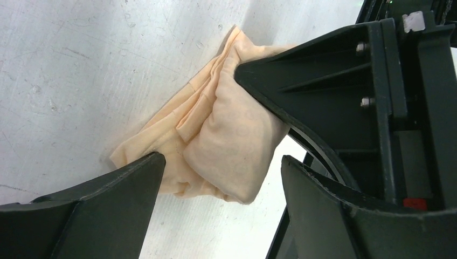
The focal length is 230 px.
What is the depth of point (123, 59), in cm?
12.2
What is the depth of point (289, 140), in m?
0.270
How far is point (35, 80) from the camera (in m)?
0.100
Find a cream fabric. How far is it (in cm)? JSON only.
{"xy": [216, 134], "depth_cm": 14.0}
